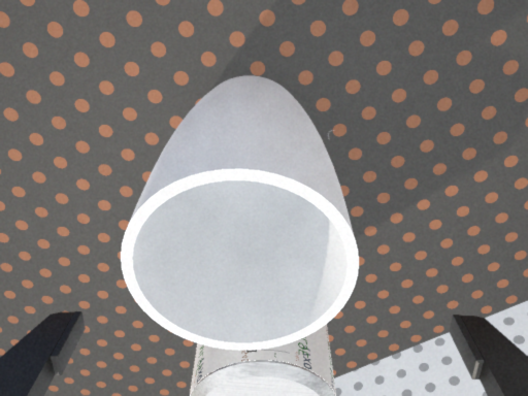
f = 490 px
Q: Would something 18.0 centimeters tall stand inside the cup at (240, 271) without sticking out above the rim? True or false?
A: False
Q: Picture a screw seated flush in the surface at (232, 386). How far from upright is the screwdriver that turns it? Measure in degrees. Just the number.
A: 2
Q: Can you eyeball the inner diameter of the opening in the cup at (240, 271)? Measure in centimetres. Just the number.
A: 7.5
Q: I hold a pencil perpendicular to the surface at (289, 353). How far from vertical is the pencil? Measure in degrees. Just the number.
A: 90
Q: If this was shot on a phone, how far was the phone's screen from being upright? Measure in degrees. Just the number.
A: 57
